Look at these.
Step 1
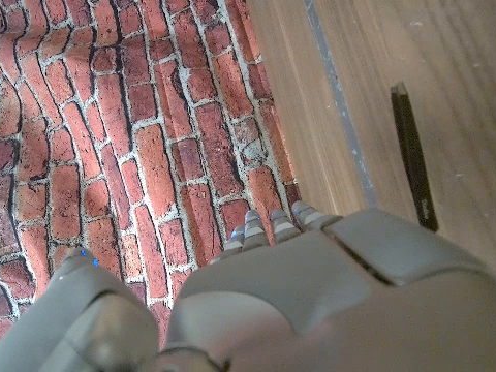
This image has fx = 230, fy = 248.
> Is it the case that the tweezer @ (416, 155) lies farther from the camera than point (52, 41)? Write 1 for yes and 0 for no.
0
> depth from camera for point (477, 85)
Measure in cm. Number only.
12.6
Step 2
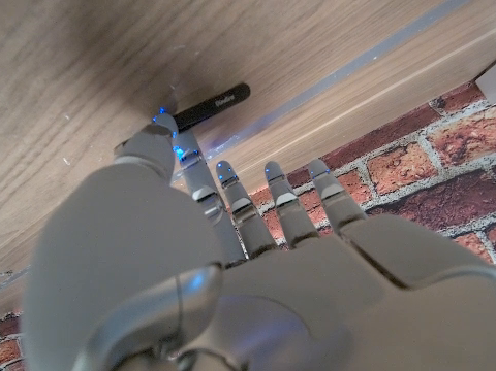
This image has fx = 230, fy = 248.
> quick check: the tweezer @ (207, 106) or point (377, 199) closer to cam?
tweezer @ (207, 106)
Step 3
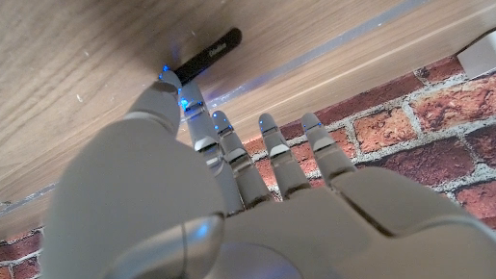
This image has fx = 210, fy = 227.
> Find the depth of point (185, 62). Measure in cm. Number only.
13.2
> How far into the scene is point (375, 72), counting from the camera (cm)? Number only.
31.9
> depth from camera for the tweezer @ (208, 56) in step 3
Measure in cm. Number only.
12.9
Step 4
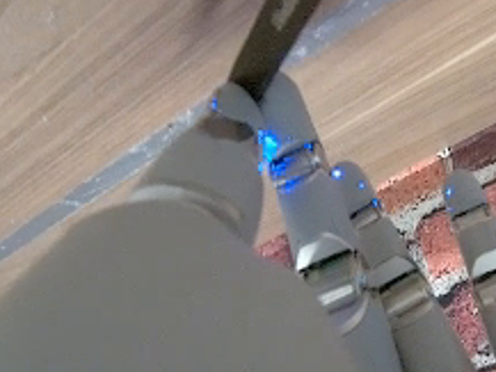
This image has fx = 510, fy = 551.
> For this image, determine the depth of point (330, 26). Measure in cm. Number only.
22.1
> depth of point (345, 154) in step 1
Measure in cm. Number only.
26.9
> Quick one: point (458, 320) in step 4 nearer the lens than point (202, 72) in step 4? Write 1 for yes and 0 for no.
0
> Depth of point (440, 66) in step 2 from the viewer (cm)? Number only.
26.2
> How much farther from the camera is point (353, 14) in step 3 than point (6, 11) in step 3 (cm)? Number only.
8.5
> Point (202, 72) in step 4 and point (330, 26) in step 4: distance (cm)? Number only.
5.5
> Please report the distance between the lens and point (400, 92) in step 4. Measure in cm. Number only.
30.1
